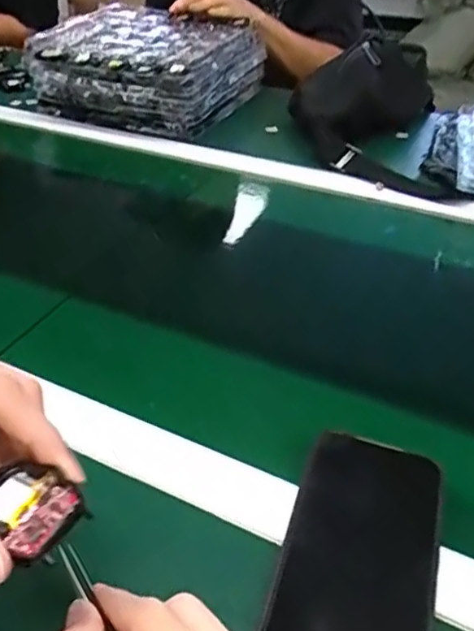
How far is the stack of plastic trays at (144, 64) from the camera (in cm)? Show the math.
Edges: (23, 50), (260, 88)
Actual span ≈ 36.7 cm
Span in the image = √((260 - 23)² + (88 - 50)²) = 240 px
Focal length ≈ 620 px
Distance from the camera = focal length · actual span / span in the image = 620 · 36.7 / 240 = 94.8 cm
